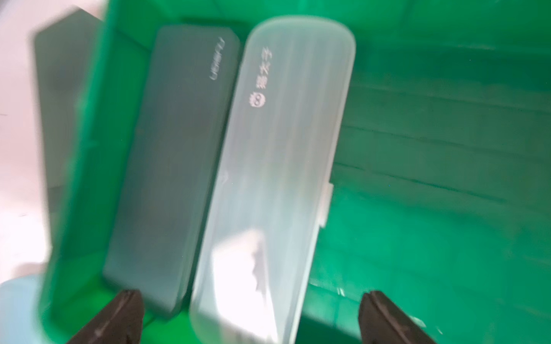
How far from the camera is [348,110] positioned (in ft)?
0.58

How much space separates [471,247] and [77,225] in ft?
0.82

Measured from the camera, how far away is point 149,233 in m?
0.18

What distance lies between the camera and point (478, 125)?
0.16 meters

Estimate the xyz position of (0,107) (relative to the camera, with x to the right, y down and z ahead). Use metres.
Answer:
(-0.298, -0.065, 0.255)

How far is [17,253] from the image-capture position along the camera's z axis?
24.2 centimetres

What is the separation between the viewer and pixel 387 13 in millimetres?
151

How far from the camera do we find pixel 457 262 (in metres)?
0.16

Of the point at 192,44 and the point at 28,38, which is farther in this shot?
the point at 28,38

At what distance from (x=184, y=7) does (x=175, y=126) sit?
0.08m

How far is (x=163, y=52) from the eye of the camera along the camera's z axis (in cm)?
18.1

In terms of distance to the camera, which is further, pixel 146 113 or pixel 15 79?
pixel 15 79

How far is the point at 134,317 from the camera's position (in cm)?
8.8

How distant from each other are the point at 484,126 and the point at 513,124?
0.01 m

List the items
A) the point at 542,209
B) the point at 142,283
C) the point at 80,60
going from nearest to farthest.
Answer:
the point at 542,209, the point at 142,283, the point at 80,60

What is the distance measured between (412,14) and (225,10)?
0.393 feet

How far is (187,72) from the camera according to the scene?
175 millimetres

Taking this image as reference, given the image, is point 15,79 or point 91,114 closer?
point 91,114

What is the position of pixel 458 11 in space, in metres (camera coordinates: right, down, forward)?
(0.096, -0.080, 0.140)

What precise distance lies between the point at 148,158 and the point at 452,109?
202 mm

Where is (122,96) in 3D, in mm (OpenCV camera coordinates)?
(-112, -51, 178)

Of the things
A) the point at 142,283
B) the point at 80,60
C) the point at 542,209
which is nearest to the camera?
the point at 542,209

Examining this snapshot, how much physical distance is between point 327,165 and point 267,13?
4.15 inches
